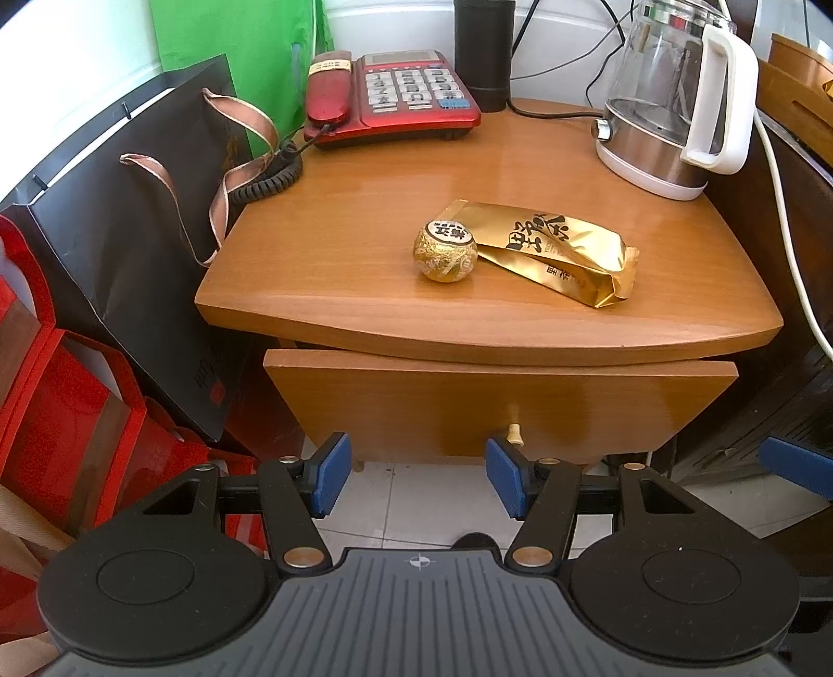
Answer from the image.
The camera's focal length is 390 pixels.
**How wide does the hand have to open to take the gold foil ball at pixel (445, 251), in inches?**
Roughly 1.4 inches

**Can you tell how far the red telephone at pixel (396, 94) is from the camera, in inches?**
Roughly 13.3 inches

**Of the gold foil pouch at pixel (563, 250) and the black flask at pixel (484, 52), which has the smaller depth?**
The gold foil pouch

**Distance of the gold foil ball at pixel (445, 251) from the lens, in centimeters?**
Roughly 20.9 centimeters

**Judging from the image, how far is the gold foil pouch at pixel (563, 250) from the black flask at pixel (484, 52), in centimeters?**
Roughly 30.2 centimeters

